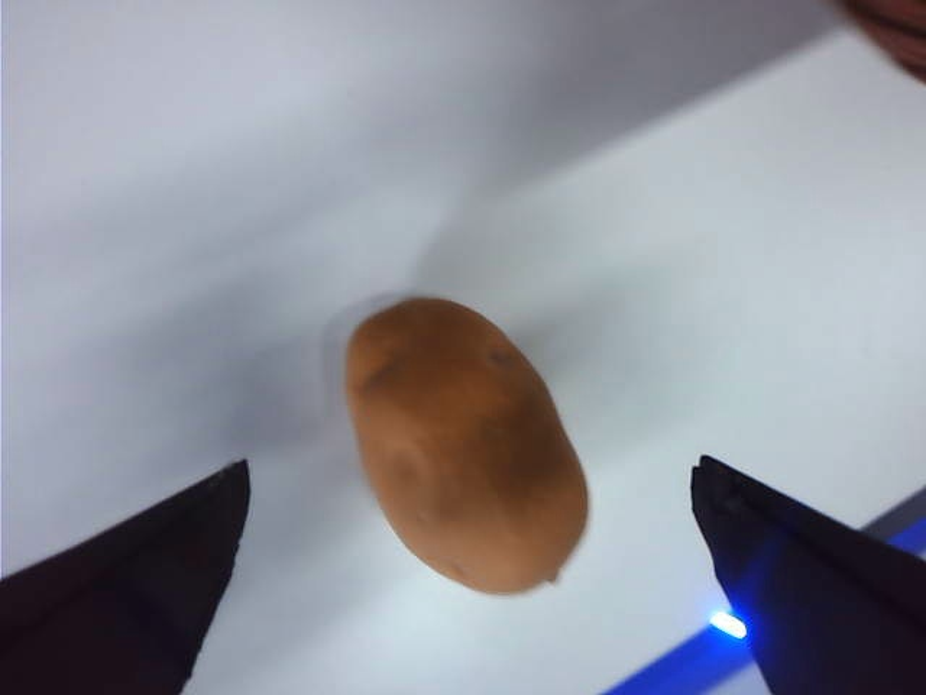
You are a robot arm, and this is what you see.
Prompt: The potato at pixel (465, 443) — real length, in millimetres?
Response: about 87 millimetres

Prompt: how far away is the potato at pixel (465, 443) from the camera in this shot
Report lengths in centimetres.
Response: about 16.5 centimetres

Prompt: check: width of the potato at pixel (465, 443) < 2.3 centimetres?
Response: nope

